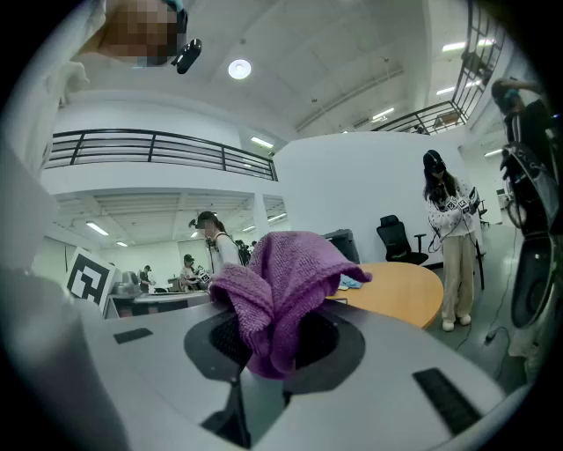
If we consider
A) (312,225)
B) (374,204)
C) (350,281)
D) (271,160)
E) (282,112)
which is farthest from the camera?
(282,112)

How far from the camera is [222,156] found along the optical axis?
2739 millimetres

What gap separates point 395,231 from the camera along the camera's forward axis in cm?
181.1

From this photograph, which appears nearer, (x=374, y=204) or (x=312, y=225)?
(x=374, y=204)

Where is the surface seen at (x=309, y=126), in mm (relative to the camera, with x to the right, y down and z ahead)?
(1448, -4803, 5291)

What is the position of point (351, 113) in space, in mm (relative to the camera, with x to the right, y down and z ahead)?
(3359, -5291, 4515)

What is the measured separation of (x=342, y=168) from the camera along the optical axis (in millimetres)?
2453

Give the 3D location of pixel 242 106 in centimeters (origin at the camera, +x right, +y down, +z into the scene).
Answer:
(-120.9, -406.0, 341.4)

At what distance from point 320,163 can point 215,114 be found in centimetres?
326.9

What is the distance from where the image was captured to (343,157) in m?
2.408

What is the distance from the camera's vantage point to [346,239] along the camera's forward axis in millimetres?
1920

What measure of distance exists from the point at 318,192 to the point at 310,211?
0.499 metres

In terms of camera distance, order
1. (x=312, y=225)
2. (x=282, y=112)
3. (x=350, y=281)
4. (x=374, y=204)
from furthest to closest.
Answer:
(x=282, y=112) → (x=312, y=225) → (x=374, y=204) → (x=350, y=281)

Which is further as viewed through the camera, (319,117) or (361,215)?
(319,117)

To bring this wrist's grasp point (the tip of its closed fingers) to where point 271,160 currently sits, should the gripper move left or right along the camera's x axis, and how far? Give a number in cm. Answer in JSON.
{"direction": "left", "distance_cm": 21.9}

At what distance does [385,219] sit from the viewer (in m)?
1.920

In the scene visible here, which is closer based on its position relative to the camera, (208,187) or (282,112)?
(208,187)

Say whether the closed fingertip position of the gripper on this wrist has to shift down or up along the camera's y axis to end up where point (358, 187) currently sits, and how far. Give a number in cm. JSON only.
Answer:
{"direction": "up", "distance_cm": 84.4}

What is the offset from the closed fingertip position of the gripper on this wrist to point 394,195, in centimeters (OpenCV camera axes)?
(206.1, -63.4, 176.5)

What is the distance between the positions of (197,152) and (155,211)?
6.070ft

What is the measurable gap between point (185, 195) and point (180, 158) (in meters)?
0.751

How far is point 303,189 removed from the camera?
3.156 m

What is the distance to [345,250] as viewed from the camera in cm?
190.3

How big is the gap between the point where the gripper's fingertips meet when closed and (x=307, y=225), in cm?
314.8

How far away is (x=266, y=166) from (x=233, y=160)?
48.84 inches

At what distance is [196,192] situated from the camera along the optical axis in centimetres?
228.5

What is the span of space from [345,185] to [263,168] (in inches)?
89.90
